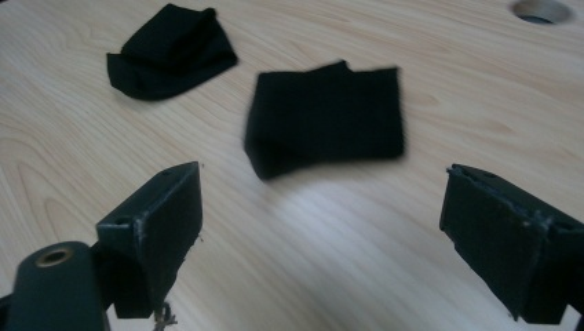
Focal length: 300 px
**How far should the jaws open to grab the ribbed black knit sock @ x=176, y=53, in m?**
0.106

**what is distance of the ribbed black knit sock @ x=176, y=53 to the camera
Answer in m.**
0.243

